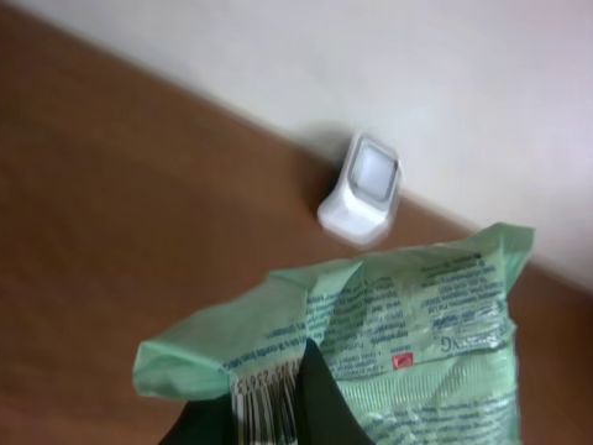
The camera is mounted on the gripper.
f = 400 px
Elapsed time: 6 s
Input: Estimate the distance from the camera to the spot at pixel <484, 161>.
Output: That's 64.6 cm.
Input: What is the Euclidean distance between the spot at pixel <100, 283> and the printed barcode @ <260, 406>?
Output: The distance is about 36.4 cm.
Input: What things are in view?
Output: A printed plastic packet, a small white object, a brown surface, dark gripper tips
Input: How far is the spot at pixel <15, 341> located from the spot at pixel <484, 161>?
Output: approx 65.4 cm
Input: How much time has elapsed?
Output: 6 s
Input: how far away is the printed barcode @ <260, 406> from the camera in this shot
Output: Roughly 6.7 cm.
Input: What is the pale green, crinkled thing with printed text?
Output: It is a plastic packet or wrapper.
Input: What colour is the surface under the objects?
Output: Brown
